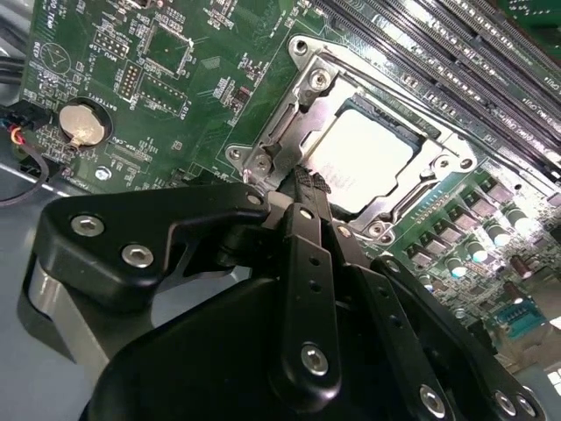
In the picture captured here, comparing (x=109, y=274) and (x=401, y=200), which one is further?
(x=401, y=200)

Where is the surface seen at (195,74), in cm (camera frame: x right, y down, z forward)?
(-3.5, -5.7, 14.6)

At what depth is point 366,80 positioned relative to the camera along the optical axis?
5.53 inches

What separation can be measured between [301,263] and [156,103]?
10.7 cm

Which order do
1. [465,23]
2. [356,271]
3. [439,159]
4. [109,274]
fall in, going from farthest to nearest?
[439,159], [465,23], [356,271], [109,274]

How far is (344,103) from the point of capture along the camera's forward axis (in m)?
0.14

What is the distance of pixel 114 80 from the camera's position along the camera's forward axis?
0.487ft

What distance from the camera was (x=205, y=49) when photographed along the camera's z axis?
140mm

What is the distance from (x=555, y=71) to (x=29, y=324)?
19.3cm

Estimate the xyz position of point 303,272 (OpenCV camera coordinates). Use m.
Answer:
(0.006, 0.016, 0.085)

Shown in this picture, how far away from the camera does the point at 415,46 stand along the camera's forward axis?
5.23 inches

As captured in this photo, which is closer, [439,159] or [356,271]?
[356,271]

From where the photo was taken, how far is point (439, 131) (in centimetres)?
15.4

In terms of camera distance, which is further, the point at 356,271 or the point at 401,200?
the point at 401,200

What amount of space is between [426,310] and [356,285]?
2.5cm

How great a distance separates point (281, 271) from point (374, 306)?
24mm

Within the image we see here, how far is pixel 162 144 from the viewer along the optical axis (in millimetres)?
165

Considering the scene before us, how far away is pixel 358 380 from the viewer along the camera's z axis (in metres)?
0.07

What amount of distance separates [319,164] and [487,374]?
0.334 feet

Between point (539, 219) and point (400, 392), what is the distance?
0.538 ft

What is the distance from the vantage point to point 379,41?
133 mm

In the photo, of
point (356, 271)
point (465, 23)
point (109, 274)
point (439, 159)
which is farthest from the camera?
point (439, 159)

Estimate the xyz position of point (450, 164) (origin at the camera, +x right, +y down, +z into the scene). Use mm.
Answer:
(77, -20, 156)
